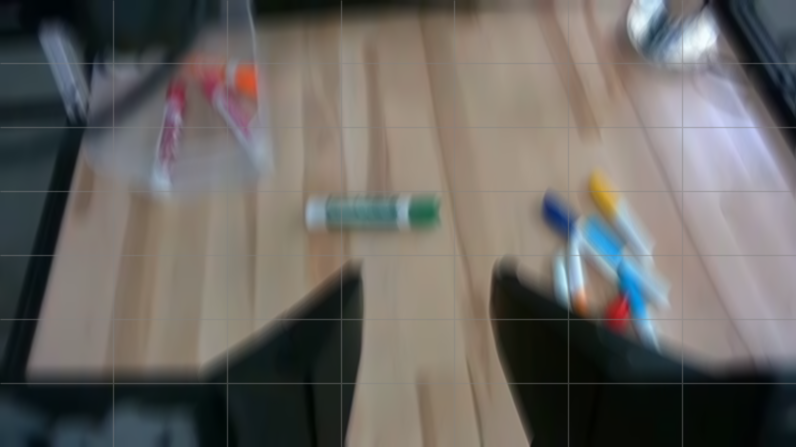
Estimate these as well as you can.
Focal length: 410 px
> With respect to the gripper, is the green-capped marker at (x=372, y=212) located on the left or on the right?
left
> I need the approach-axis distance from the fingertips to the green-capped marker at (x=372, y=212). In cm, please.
24.9 cm
